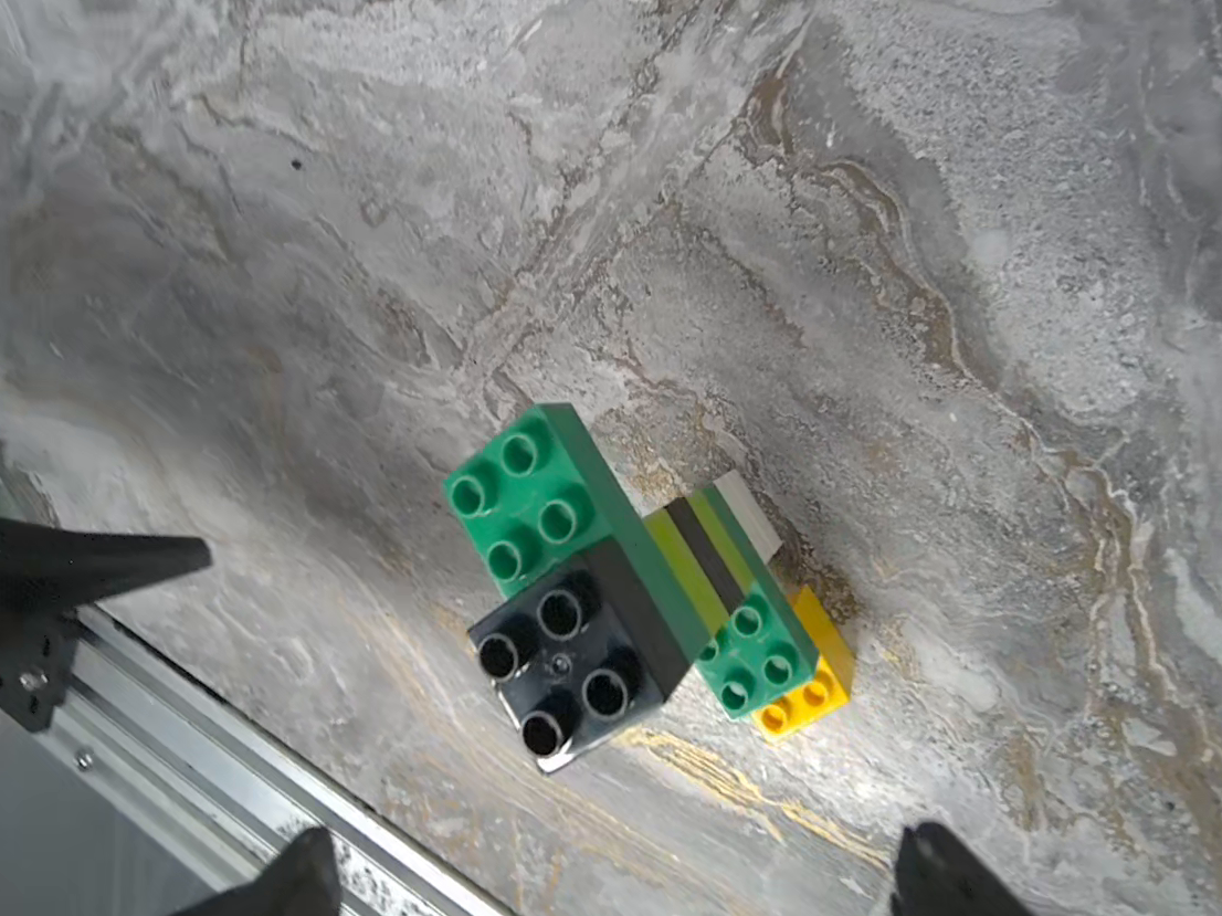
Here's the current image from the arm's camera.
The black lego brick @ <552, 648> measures 4 cm across.
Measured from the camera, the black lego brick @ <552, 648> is 14 cm away.
